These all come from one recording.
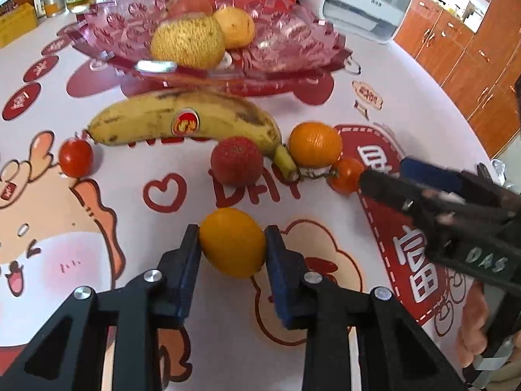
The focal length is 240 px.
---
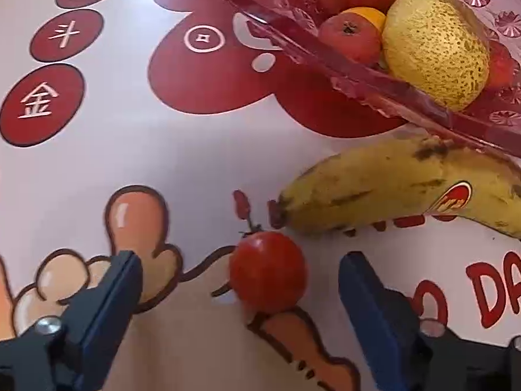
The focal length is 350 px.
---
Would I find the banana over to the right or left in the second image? right
